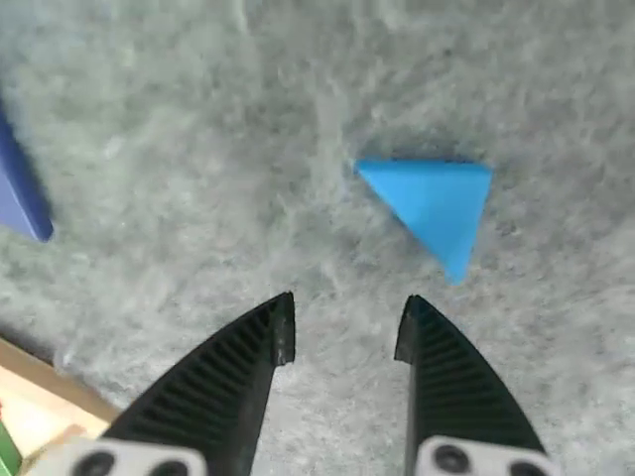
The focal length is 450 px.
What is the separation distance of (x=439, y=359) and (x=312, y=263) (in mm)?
52

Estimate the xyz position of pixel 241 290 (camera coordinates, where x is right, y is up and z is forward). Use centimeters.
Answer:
(-2.8, -1.7, 14.4)

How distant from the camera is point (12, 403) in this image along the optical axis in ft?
0.557

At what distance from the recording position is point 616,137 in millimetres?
117

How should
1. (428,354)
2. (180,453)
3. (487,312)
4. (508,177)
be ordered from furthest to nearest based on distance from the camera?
(487,312), (508,177), (428,354), (180,453)

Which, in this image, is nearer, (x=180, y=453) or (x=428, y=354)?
(x=180, y=453)

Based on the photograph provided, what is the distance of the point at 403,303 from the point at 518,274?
0.122 feet

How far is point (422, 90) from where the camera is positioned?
4.34 inches

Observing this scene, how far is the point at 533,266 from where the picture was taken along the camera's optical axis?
14.0 cm

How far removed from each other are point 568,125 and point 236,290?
0.106m

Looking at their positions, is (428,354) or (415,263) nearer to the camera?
(428,354)

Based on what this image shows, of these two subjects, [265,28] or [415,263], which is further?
[415,263]

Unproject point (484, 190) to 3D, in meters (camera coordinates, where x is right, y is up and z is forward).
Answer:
(0.041, 0.012, 0.117)

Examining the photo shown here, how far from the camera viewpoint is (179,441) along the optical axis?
7.9 cm

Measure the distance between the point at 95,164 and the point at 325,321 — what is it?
0.276 feet

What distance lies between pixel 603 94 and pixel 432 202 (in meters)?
0.049

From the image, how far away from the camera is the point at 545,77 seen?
109 millimetres

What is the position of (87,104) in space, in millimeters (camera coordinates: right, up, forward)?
(-59, 33, 111)

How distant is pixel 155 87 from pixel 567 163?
108 mm

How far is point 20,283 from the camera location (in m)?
0.141

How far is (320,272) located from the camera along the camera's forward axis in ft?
0.460

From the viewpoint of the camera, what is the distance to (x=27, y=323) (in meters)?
0.151

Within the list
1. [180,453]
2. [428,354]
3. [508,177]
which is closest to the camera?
[180,453]
